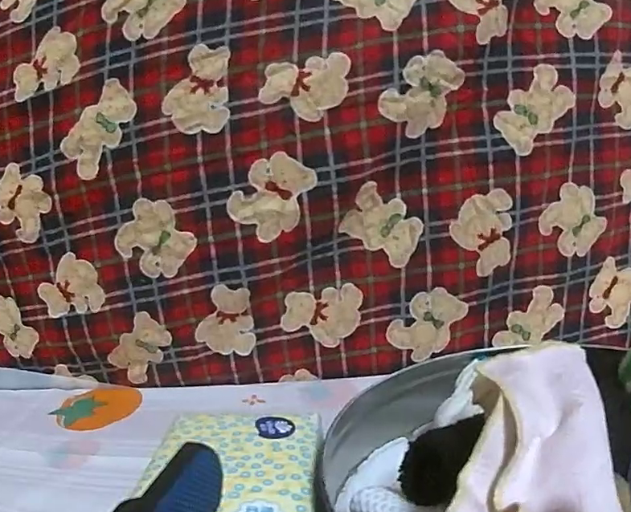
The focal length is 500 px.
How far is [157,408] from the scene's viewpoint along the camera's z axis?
419 millimetres

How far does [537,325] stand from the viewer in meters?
0.446

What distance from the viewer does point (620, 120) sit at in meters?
0.394

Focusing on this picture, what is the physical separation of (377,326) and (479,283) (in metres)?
0.103

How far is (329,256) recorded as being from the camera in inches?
16.86

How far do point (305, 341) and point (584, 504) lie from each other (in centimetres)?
35.5

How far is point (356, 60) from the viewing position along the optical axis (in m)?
0.381

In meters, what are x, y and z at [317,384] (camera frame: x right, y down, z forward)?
(0.000, 0.118, 0.449)

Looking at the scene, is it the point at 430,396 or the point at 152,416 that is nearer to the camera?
the point at 430,396

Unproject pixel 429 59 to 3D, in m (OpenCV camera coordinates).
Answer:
(0.086, -0.163, 0.374)

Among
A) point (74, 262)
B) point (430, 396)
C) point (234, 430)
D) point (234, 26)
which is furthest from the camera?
point (74, 262)

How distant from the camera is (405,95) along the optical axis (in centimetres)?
38.3

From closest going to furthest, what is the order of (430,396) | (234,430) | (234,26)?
(234,430)
(430,396)
(234,26)

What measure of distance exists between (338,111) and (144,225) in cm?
19.0

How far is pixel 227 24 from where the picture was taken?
0.378 meters

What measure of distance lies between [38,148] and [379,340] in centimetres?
37.2

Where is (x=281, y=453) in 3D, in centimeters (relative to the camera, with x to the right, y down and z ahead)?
(-2.0, 9.9, 23.6)

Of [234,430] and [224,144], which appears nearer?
[234,430]

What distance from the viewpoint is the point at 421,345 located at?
0.451 metres

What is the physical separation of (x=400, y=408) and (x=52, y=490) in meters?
0.259

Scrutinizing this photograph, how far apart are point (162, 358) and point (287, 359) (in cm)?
12.3

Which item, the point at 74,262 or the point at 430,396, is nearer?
the point at 430,396

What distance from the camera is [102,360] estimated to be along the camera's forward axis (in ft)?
1.484
